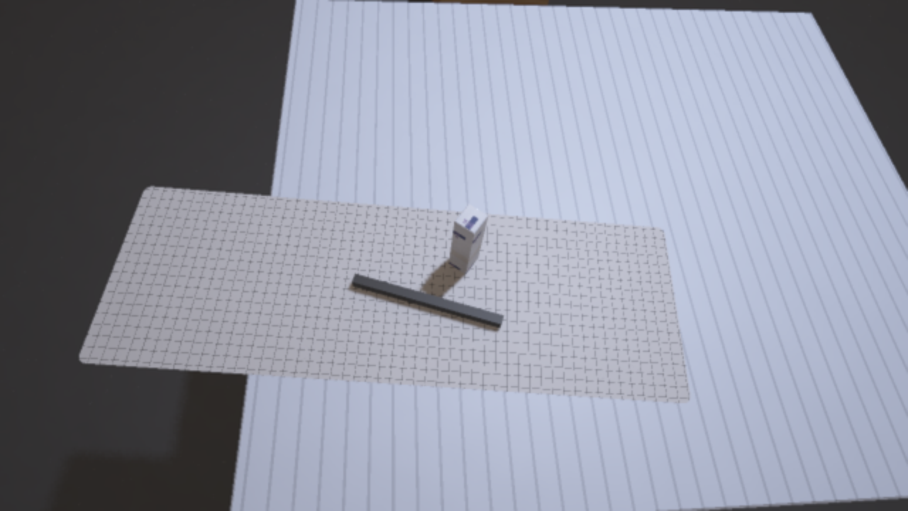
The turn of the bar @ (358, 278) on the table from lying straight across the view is 15 degrees.
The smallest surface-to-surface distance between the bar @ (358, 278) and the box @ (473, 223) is 1.5 inches.
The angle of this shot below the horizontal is 62 degrees.
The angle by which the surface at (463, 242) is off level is 90 degrees.
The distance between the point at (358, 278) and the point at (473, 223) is 5.5 inches.
